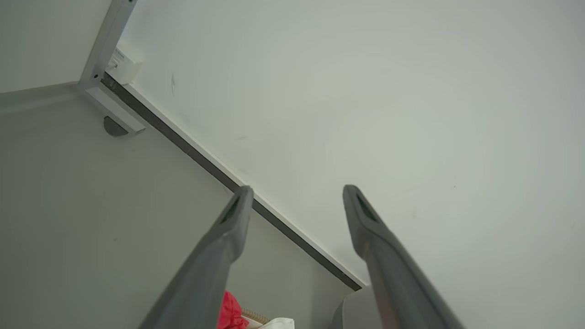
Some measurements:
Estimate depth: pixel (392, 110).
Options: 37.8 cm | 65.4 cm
65.4 cm
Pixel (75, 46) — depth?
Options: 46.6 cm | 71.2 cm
46.6 cm
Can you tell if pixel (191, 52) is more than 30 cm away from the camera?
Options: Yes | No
Yes
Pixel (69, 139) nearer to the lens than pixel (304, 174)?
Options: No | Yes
Yes
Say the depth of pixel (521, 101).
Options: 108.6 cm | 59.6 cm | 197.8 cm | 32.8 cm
59.6 cm
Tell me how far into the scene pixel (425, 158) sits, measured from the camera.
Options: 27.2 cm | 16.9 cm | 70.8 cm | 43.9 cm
70.8 cm
